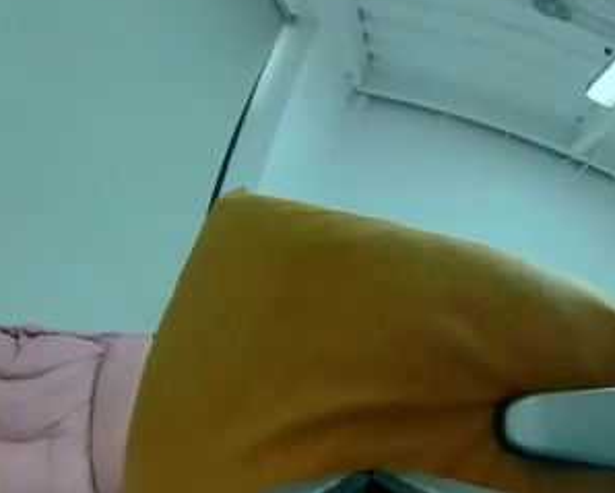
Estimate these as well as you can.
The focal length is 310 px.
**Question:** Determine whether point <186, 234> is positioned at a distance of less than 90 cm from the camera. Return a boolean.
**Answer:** False

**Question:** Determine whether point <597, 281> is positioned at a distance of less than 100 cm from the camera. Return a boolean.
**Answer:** False

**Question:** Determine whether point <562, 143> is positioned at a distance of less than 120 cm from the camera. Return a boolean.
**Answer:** False

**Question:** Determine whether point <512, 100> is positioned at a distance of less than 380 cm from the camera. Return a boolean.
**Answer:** True

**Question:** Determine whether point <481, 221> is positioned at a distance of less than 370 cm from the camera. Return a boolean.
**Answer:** True

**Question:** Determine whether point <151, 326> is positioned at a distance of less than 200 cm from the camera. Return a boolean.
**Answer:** True

